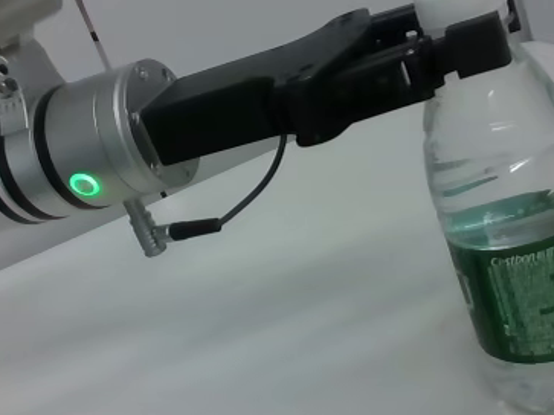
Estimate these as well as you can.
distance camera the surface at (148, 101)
Approximately 39.6 centimetres.

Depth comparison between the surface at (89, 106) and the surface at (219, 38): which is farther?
Probably the surface at (219, 38).

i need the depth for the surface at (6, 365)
That's 58.4 centimetres.

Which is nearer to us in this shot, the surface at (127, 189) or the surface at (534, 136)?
the surface at (534, 136)

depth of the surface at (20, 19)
40.0 centimetres, roughly.

